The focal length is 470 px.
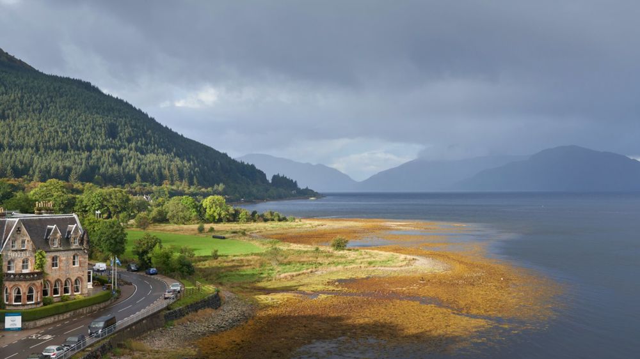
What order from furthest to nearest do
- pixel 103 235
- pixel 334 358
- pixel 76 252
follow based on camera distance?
pixel 103 235
pixel 76 252
pixel 334 358

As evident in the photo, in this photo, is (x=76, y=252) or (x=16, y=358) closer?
(x=16, y=358)

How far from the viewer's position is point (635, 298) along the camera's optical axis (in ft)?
237

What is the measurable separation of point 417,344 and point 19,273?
148ft

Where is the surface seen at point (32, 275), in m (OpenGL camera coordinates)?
(-32.39, -10.84, -52.53)

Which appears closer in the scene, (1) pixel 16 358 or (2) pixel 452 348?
(1) pixel 16 358

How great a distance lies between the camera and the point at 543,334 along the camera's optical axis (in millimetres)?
54938

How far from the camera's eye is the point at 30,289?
5303 cm

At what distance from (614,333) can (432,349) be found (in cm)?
2385

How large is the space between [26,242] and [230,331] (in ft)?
85.8

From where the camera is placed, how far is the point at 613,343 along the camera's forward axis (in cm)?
5272

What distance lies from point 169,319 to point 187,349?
793cm

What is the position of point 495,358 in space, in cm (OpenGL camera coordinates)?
(1811, -1844, -4809)

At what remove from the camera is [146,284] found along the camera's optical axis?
72.9 meters

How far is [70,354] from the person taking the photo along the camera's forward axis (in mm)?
41125

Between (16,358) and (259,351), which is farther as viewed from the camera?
(259,351)

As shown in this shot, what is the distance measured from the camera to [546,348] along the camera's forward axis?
167 ft

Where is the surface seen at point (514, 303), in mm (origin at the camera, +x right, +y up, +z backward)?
(28308, -18141, -68000)

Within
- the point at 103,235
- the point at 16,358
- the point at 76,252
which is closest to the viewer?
the point at 16,358

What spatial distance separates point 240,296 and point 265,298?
4.28 meters

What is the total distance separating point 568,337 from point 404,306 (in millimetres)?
21168

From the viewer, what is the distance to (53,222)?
194ft

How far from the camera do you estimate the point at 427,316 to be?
203 ft
